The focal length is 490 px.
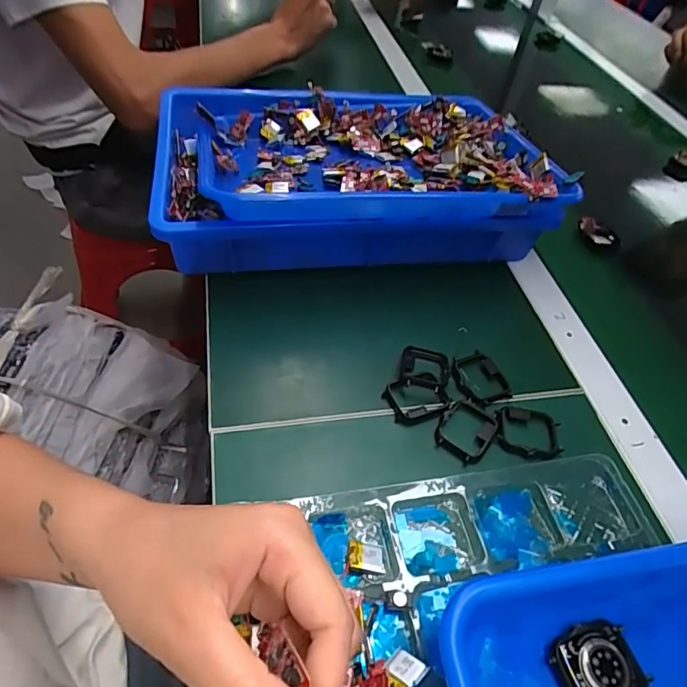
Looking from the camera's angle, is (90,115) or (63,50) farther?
(90,115)

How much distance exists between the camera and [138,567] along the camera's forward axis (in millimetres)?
176

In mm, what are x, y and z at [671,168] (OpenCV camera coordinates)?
(469, -250, 700)

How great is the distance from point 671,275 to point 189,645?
164.5 cm

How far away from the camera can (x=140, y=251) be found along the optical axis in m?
1.020

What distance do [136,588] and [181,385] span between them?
682 millimetres

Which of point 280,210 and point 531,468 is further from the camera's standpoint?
point 280,210

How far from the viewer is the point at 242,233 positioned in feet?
1.278

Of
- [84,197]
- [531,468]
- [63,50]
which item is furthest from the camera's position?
[84,197]

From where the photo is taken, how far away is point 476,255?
464 mm

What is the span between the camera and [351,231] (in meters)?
0.407

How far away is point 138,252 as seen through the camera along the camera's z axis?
3.353 ft

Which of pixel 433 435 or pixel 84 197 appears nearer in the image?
pixel 433 435

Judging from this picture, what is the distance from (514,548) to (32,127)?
91.3cm

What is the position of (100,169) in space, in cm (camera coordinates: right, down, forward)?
(-42.8, -30.7, 86.1)

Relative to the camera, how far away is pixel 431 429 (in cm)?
35.3

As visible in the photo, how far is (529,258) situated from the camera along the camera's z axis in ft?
1.617

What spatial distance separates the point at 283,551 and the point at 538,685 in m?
0.159

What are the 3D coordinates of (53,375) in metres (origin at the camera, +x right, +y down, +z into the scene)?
(-0.413, 0.046, 0.697)

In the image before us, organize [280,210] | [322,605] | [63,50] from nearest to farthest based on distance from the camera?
[322,605], [280,210], [63,50]

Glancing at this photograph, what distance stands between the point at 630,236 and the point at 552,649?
1.575 meters

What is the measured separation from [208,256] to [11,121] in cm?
64.4

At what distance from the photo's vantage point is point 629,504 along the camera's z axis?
331 mm
